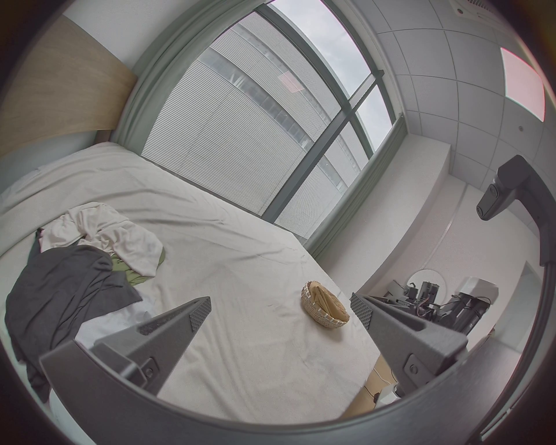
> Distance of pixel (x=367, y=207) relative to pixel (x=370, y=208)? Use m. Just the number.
0.05
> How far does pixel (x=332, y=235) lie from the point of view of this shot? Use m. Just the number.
2.09
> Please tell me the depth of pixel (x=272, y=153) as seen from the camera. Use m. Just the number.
1.39
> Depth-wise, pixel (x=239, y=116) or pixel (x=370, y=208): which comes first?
pixel (x=239, y=116)
